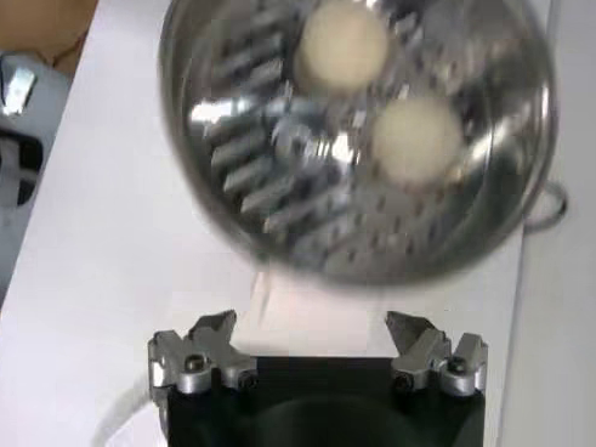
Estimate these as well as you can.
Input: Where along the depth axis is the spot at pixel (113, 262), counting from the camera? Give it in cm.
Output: 44cm
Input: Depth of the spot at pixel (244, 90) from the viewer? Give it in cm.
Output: 34cm
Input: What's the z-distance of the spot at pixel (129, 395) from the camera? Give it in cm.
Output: 43cm
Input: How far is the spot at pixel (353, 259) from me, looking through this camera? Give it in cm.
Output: 34cm
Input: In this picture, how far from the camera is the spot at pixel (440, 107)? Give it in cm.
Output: 32cm
